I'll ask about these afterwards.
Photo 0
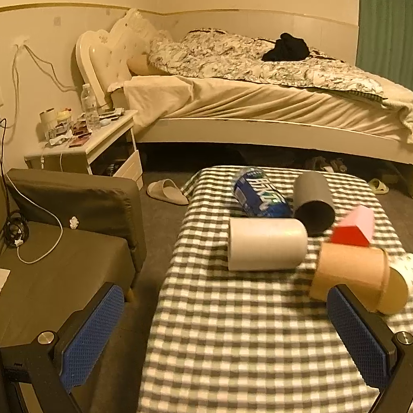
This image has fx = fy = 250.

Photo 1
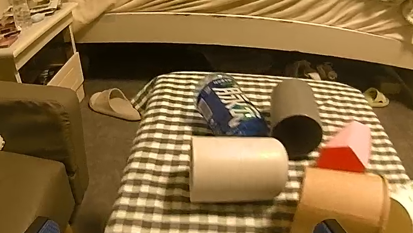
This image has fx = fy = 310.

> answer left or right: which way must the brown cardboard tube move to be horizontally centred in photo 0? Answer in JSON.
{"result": "left"}
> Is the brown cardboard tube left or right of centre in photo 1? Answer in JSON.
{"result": "right"}
